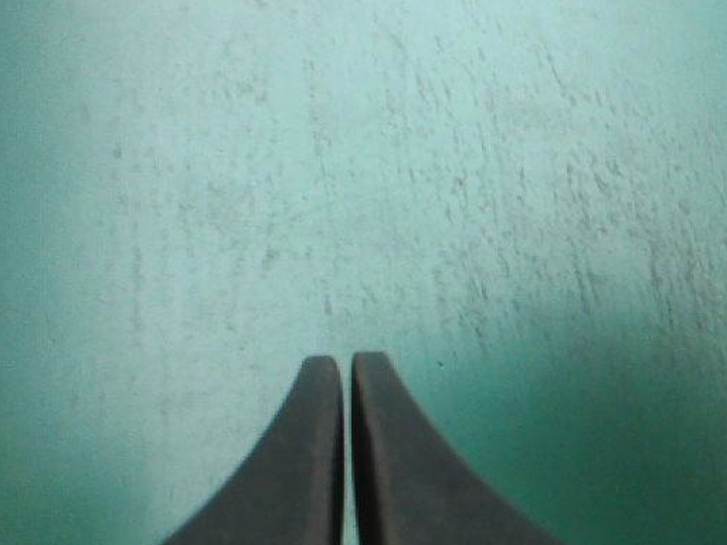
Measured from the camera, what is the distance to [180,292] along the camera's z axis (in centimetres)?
27.9

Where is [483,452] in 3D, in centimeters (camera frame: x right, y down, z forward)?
(5.2, 7.7, 31.3)

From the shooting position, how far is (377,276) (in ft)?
1.047

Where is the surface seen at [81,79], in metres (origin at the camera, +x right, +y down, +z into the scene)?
(-0.119, -0.081, 0.288)

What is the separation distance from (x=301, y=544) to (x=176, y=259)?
0.747 ft

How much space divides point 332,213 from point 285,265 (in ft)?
0.116

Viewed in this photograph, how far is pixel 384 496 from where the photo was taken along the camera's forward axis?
78 millimetres

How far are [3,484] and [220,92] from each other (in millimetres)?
178

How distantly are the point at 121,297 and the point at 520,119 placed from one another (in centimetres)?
22.8

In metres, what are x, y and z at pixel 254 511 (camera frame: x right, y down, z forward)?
(-0.011, 0.025, 0.074)

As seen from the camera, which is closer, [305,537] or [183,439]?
[305,537]

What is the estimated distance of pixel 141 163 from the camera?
0.944 feet

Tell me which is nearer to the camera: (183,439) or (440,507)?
(440,507)

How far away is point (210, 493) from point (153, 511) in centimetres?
2.0

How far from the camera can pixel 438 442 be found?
9.0 cm

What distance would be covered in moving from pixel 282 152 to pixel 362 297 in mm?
76

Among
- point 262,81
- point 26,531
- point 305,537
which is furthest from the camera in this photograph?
point 262,81

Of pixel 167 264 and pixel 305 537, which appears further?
pixel 167 264

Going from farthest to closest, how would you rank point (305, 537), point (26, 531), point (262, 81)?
point (262, 81)
point (26, 531)
point (305, 537)

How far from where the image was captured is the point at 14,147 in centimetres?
27.0

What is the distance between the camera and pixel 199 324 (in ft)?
0.915

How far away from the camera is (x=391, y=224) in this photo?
1.083ft

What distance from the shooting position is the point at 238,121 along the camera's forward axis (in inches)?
12.28
